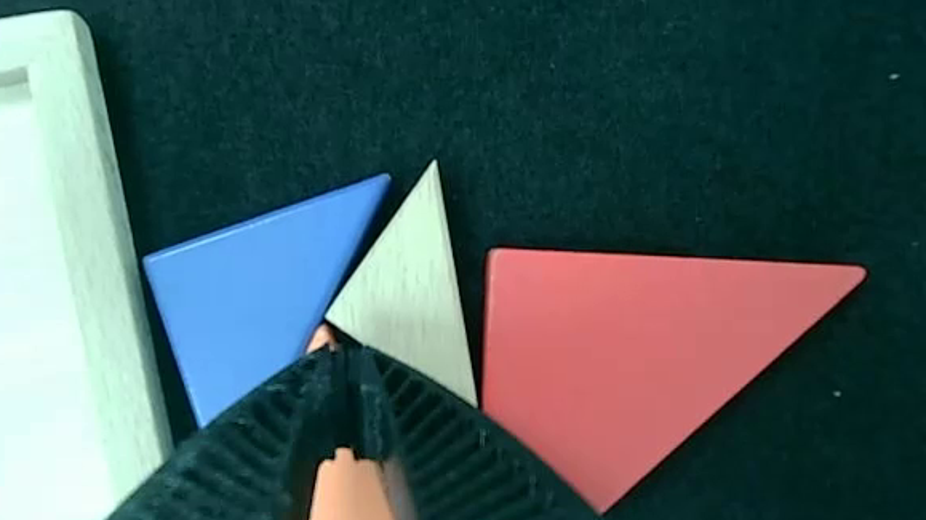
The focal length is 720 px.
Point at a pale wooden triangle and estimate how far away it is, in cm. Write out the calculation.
Position in the image: (411, 298)
Edge pixels: (331, 304), (456, 283)
Size in pixels = sqrt((456 - 331)**2 + (304 - 283)**2) = 127 px
True size ~ 2.3 cm
Distance from the camera = focal length * true size / size in pixels = 720 * 2.3 / 127 = 13.0 cm
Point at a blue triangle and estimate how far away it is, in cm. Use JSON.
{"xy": [264, 292], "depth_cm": 13.2}
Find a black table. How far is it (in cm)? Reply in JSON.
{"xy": [621, 42], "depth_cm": 13.9}
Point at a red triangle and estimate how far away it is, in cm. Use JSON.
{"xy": [621, 344], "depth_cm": 13.1}
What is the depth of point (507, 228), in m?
0.139
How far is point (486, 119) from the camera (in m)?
0.139
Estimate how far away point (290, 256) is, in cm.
13.2
